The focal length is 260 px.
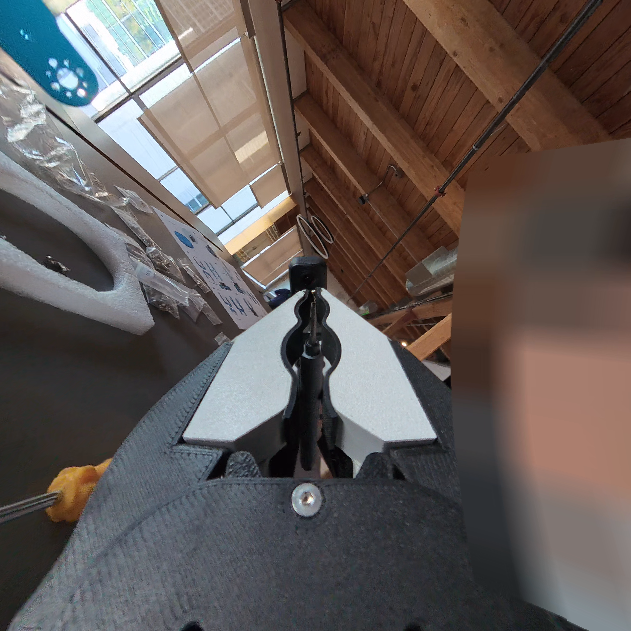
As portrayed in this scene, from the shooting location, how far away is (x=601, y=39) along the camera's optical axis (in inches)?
56.98

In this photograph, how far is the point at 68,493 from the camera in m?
0.088

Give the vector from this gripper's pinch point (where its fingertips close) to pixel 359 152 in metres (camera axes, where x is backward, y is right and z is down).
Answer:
(-4.012, 0.696, -2.542)

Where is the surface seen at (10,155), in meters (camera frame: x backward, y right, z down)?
(-0.207, -0.239, -0.125)

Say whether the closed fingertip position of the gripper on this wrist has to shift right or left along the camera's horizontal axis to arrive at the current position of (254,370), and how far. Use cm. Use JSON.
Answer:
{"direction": "left", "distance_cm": 1.9}

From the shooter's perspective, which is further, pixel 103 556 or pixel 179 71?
pixel 179 71

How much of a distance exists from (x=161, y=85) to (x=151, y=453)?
458.7cm

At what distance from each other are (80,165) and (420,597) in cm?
43.2

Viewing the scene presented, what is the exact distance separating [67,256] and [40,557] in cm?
18.0

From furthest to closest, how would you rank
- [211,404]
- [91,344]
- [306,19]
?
[306,19]
[91,344]
[211,404]

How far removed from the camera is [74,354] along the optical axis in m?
0.140

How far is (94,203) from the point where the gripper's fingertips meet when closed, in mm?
291

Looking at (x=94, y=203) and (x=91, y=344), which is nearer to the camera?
(x=91, y=344)

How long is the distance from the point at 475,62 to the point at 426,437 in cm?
258.3

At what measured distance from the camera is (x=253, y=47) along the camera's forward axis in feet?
10.949

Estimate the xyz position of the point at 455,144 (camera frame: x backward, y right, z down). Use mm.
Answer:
(-2625, 1393, -1693)

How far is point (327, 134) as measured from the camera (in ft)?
14.026

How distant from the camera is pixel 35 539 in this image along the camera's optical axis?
0.084 meters

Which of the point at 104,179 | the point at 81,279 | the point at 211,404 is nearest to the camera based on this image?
the point at 211,404

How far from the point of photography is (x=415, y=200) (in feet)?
12.297

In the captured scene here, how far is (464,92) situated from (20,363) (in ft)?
10.404

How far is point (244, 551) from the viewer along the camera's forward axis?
0.044m

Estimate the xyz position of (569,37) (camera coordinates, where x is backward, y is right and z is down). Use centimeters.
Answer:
(-113.1, 108.6, -118.6)

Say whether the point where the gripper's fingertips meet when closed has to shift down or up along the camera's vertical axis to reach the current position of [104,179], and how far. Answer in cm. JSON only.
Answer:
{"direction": "up", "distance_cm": 16.9}

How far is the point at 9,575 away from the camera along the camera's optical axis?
7.5 centimetres

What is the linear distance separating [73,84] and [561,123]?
8.204ft

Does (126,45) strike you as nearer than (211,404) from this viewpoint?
No
